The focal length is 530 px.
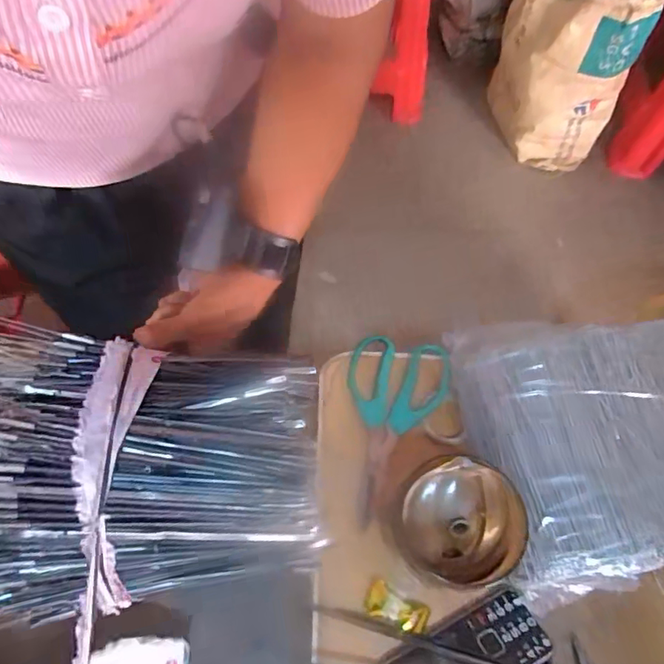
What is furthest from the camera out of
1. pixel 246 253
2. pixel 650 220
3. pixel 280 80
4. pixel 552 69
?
pixel 650 220

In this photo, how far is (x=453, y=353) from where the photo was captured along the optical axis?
1.588 ft

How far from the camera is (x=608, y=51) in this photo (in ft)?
4.072

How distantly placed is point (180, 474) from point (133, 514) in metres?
0.032

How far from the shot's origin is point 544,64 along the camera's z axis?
1326 mm

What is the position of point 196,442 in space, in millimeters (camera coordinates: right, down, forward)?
(-83, 68, 316)

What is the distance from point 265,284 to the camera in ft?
1.457

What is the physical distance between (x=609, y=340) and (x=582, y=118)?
1.160 metres

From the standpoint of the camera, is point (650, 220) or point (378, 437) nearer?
point (378, 437)

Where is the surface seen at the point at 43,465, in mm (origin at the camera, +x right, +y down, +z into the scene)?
(-160, 74, 284)

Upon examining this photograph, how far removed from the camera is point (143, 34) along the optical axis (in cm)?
23.7

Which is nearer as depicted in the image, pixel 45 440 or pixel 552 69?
pixel 45 440

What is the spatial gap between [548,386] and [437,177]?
1218 millimetres

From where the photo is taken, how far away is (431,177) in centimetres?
154.1

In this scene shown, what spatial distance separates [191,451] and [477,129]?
1.626m

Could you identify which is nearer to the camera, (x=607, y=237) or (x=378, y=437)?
(x=378, y=437)

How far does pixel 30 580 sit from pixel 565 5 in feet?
4.779

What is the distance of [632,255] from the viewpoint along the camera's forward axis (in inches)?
54.55

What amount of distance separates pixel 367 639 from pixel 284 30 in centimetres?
45.4

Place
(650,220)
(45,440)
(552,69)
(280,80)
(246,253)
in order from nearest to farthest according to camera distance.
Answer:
(45,440), (280,80), (246,253), (552,69), (650,220)

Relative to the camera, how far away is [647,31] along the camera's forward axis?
1.210 m

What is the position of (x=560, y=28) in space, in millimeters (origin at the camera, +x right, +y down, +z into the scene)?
(527, -700, 1255)

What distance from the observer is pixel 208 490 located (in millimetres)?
301
